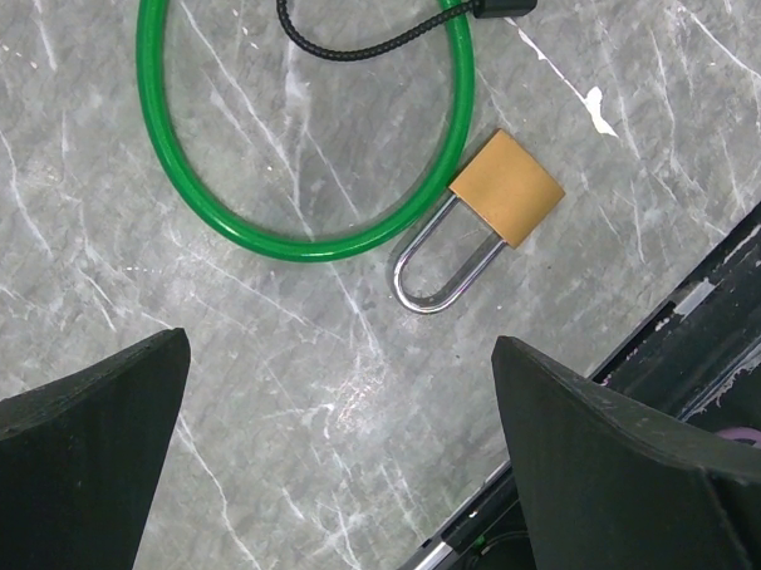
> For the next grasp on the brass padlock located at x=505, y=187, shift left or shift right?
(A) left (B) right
(B)
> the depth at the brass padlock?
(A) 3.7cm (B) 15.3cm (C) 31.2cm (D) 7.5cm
(C)
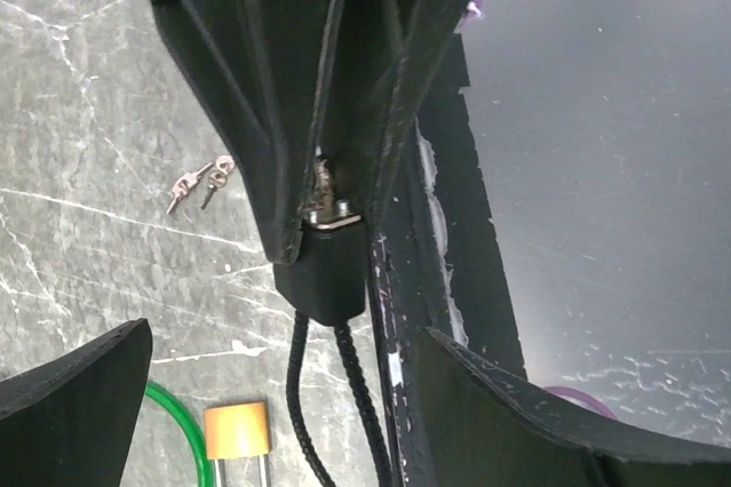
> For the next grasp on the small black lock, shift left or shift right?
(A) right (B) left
(A)
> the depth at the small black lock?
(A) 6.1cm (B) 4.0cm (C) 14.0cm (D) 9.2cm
(C)
